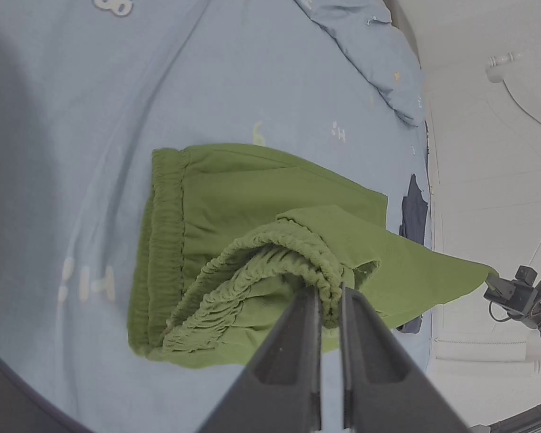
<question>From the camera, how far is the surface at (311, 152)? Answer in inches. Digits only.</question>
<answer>14.7</answer>
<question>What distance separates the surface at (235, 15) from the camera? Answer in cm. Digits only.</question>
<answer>27.0</answer>
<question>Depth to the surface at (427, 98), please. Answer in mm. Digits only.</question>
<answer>1008</answer>
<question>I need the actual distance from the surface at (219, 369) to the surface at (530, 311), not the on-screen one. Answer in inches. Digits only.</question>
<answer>19.6</answer>
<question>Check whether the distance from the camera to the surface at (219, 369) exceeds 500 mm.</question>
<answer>No.</answer>
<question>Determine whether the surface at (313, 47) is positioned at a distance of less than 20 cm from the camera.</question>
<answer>No.</answer>
